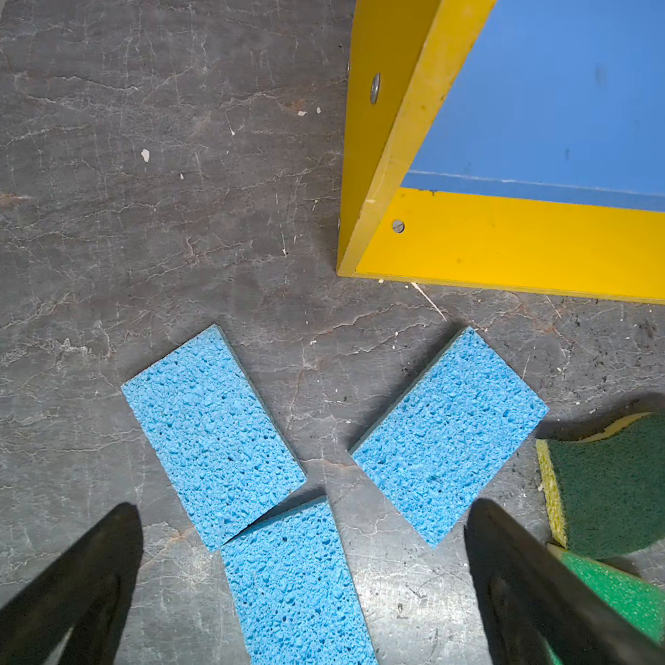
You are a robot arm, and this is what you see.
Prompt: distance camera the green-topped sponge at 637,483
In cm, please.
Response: 24.1 centimeters.

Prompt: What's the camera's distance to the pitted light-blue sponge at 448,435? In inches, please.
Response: 9.9 inches.

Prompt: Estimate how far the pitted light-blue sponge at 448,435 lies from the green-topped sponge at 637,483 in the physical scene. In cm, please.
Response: 12.2 centimeters.

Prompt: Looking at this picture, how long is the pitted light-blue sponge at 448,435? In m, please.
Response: 0.119 meters.

